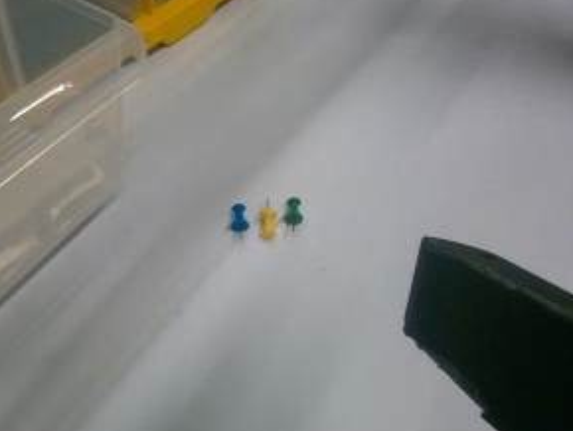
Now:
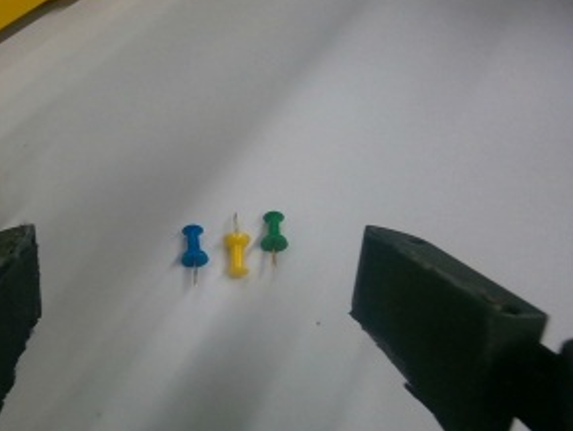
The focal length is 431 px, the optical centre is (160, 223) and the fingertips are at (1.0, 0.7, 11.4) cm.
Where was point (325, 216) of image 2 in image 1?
[331, 202]
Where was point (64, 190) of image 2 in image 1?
[153, 177]
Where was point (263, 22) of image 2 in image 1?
[295, 65]
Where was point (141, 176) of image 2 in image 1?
[204, 171]
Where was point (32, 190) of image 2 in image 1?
[133, 176]
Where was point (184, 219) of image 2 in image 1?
[233, 200]
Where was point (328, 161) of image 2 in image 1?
[337, 165]
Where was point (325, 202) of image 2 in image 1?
[332, 193]
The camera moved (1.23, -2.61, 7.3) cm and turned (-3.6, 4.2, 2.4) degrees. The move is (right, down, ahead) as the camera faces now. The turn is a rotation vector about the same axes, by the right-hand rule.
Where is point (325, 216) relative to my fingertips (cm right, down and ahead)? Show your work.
Same point in image 1: (331, 202)
Lens distortion: small
Corrected for the turn = (331, 202) rotated by (3.6, -4.2, -2.4) degrees = (295, 169)
Shift in y = 169 - 216 = -47 px
Pixels from centre = 169 - 223 = -54 px
Depth = (focal length × move down - pixels from centre × move ahead) / shift = (431 × (-2.61) - (-54) × 7.3) / (-47) = (-1124.91 - (-394.2)) / (-47) = -730.71 / (-47) = 15.5 cm
Right of the camera = (x - centre x) × depth / focal length = (325 - 160) × 15.5 / 431 = 5.9 cm
Down from the camera = (y - centre y) × depth / focal length = (216 - 223) × 15.5 / 431 = -0.3 cm
Offset = (right, down, depth) - fingertips = (5.9, -0.3, 15.5) - (1.0, 0.7, 11.4) = (4.9, -1.0, 4.1) cm
Would the fingertips close on that exact spot? no
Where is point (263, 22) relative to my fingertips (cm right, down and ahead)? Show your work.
Same point in image 1: (295, 65)
Lens distortion: small, but there's too little parallax to triangulate reliably
Depth ≈ 22.3 cm
Right of the camera = (x - centre x) × depth / focal length = (263 - 160) × 22.3 / 431 = 5.3 cm
Down from the camera = (y - centre y) × depth / focal length = (22 - 223) × 22.3 / 431 = -10.4 cm
Offset = (right, down, depth) - fingertips = (5.3, -10.4, 22.3) - (1.0, 0.7, 11.4) = (4.3, -11.1, 10.9) cm
Would the fingertips close on that exact spot? no
